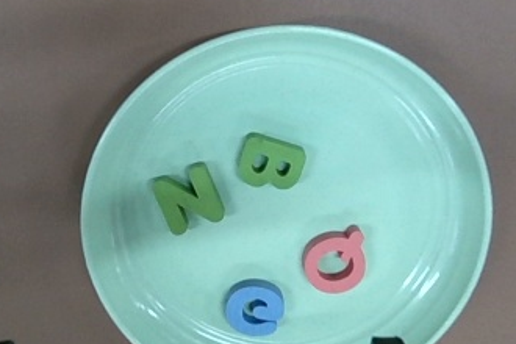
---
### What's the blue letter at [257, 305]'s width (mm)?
about 32 mm

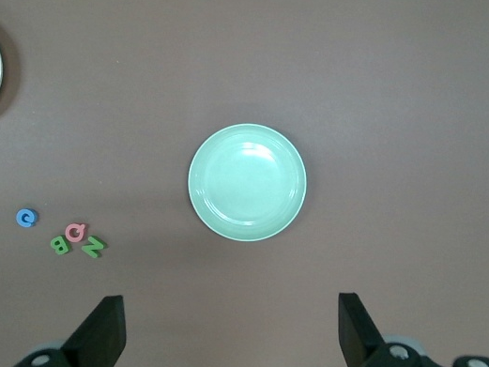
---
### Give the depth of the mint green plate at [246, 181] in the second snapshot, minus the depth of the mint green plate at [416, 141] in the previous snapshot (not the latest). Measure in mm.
332 mm

